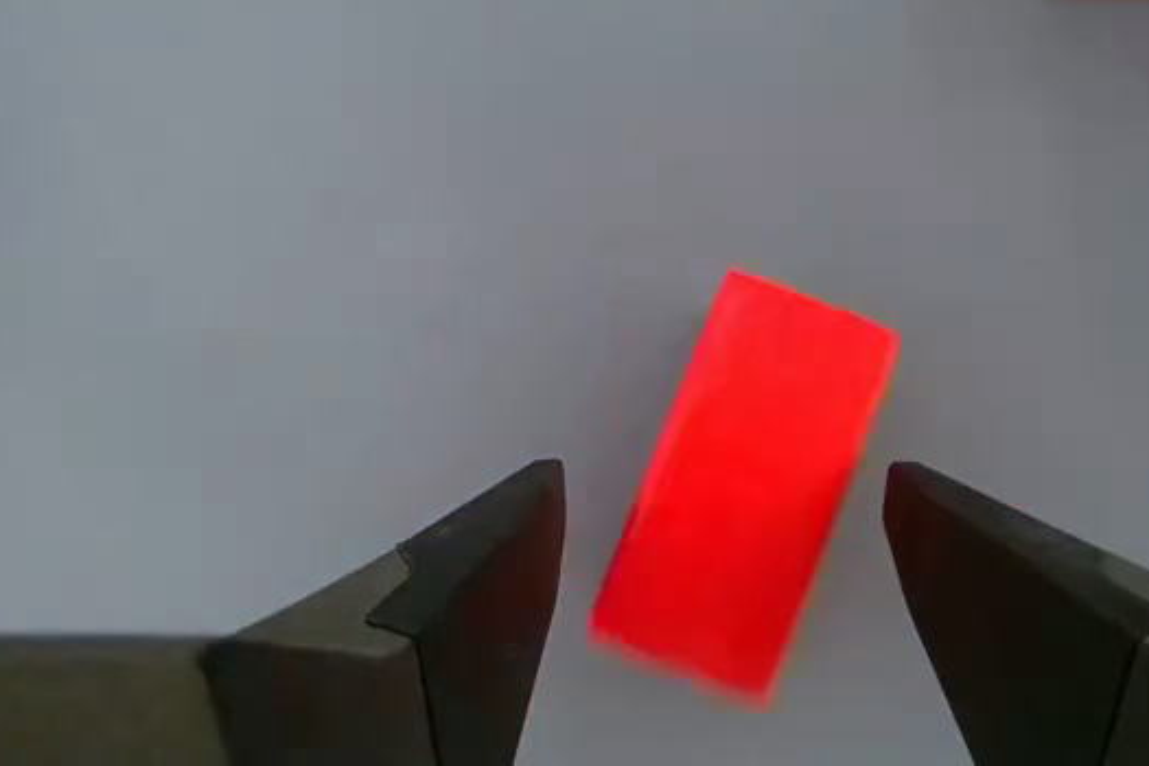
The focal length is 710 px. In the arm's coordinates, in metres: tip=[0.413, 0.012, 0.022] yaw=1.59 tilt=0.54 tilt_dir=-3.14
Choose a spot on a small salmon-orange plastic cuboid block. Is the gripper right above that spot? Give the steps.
Small salmon-orange plastic cuboid block: at (780, 392)
Going straight down, the gripper lands at: (727, 502)
Offset right in the picture ~ 0.008 m
Offset up in the picture ~ 0.017 m
Picture right, in the arm's axes = (cos(yaw), sin(yaw)) = (cos(1.59), sin(1.59)) = (-0.019, 1.000)
Picture up, in the arm's axes = (-sin(yaw), cos(yaw)) = (-1.000, -0.019)
Move = offset right * picture right + offset up * picture up = 0.008 * (-0.019, 1.000) + 0.017 * (-1.000, -0.019) = (-0.017, 0.008) m
Goal = tip + move = (0.413, 0.012) + (-0.017, 0.008) = (0.396, 0.020) m
Distance to move = sqrt((-0.017)**2 + 0.008**2) = 0.019 m
Lined up (within 0.02 m)? 0.019 < 0.02, so yes
